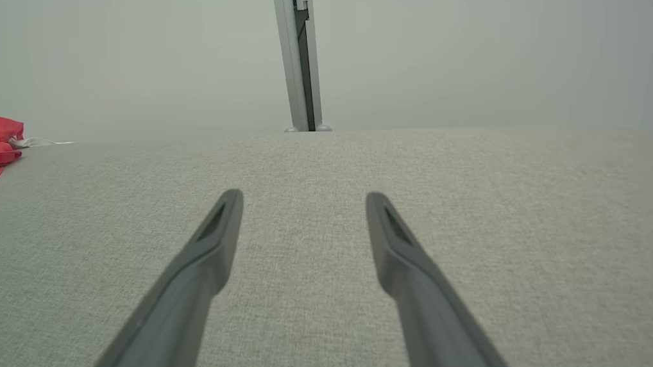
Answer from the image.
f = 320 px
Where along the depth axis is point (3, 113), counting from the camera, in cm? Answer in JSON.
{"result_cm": 78.4}

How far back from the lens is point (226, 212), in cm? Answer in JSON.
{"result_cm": 9.2}

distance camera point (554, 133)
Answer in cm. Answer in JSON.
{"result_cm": 37.0}

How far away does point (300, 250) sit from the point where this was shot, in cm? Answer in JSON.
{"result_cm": 22.9}

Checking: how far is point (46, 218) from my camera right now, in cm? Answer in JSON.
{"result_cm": 28.7}

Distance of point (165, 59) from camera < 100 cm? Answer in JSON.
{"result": true}

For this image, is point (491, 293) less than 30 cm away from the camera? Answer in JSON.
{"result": true}

